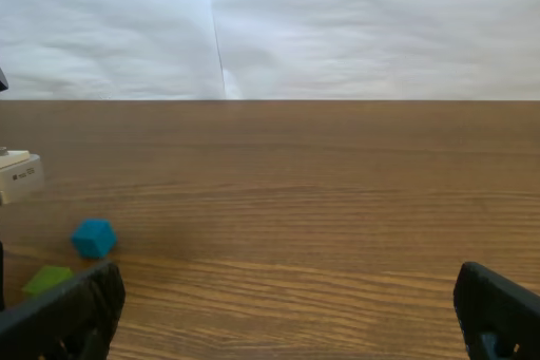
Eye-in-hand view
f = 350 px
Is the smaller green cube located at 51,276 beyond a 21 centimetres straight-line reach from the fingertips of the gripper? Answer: Yes.
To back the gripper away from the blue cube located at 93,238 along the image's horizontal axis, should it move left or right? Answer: right
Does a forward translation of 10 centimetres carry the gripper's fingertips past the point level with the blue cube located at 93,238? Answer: No.
